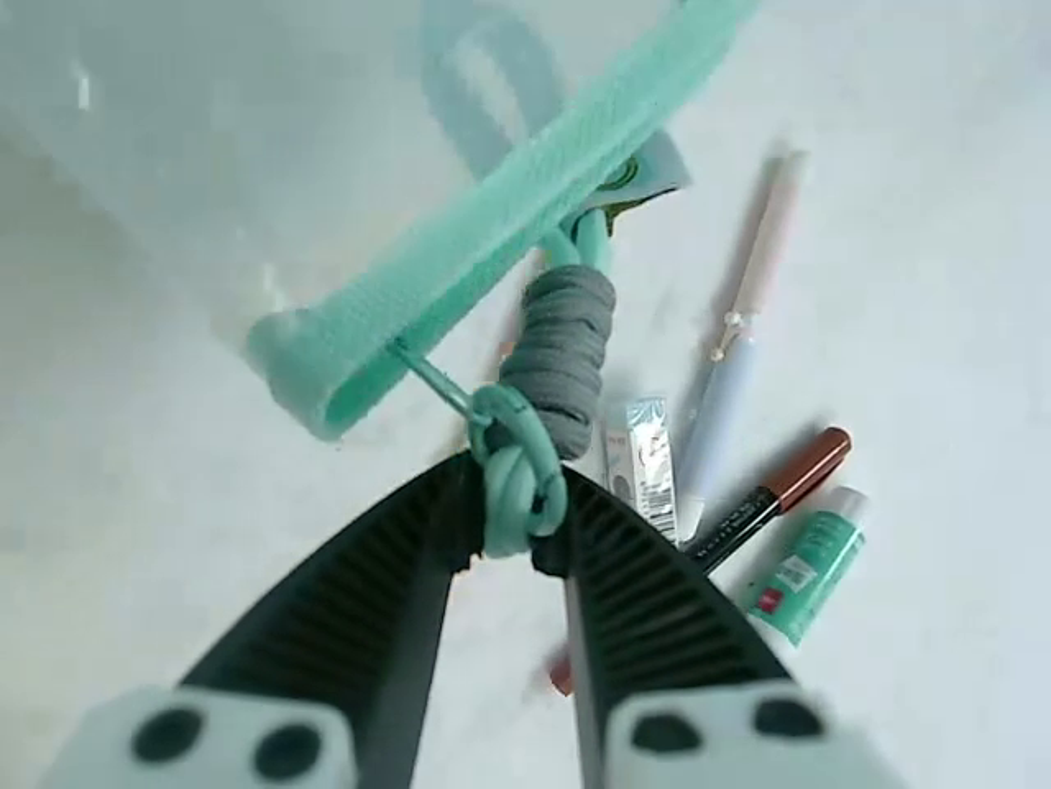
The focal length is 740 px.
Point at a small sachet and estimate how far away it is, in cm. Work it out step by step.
Pixel: (644, 461)
Opposite edges: (604, 472), (671, 467)
Size in pixels = sqrt((671 - 604)**2 + (472 - 467)**2) = 67 px
Physical size ~ 2.3 cm
Depth = focal length * physical size / size in pixels = 740 * 2.3 / 67 = 25.4 cm
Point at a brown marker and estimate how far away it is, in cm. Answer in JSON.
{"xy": [775, 489], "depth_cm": 27.2}
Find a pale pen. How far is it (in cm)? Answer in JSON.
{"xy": [738, 354], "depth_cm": 26.7}
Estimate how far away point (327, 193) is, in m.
0.219
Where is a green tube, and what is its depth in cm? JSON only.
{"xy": [813, 571], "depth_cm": 27.5}
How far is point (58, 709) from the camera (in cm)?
19.1
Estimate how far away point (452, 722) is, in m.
0.232
